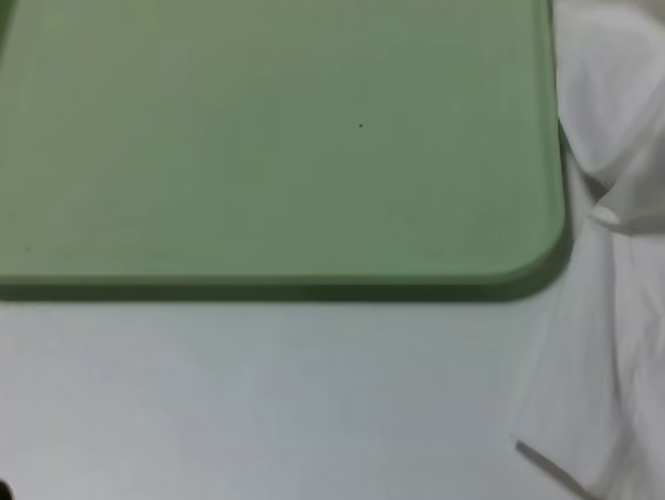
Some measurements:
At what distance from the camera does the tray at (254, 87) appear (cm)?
46.8 cm

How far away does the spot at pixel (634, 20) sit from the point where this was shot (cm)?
47.6 cm

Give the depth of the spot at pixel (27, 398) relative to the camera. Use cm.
39.3 cm

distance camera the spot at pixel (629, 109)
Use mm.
448 mm

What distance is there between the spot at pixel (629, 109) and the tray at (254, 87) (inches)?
6.6 in

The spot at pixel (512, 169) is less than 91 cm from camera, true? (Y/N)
Y

